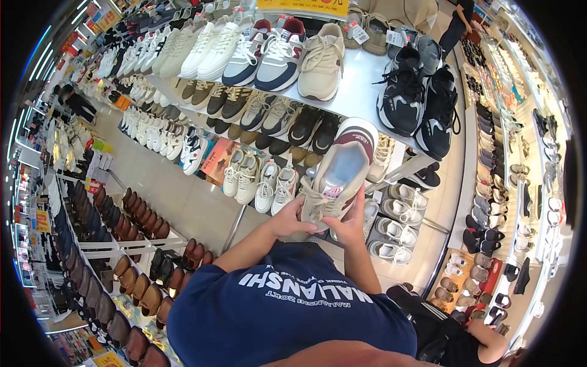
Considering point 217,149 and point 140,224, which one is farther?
point 140,224

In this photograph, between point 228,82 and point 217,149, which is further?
point 217,149

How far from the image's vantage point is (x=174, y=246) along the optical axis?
1437 millimetres

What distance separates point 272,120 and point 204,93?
433mm

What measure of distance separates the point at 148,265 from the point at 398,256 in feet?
5.427

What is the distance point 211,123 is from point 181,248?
1187 mm

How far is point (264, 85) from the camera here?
1.351ft

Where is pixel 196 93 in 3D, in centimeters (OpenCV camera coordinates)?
(-49.6, -46.1, 81.7)

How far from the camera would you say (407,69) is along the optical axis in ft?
1.060

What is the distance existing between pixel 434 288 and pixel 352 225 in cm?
192.9

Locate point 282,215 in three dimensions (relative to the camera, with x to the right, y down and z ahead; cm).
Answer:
(-2.1, 7.9, 43.8)

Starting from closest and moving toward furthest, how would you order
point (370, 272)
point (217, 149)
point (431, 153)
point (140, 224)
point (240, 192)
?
point (431, 153) → point (370, 272) → point (240, 192) → point (217, 149) → point (140, 224)

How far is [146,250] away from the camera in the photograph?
1045mm

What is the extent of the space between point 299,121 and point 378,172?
359 millimetres

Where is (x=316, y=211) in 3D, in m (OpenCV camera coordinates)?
(0.050, 0.061, 0.377)

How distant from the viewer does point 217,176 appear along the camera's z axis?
1.174 meters

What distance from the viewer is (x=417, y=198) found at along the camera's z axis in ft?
2.861

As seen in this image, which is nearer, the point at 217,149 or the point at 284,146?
the point at 284,146

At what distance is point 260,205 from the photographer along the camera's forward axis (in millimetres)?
983

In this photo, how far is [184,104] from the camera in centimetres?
87.7

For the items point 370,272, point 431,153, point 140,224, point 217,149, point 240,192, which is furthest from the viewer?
point 140,224

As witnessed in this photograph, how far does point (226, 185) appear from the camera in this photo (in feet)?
3.319

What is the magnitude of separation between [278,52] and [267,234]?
45.6cm
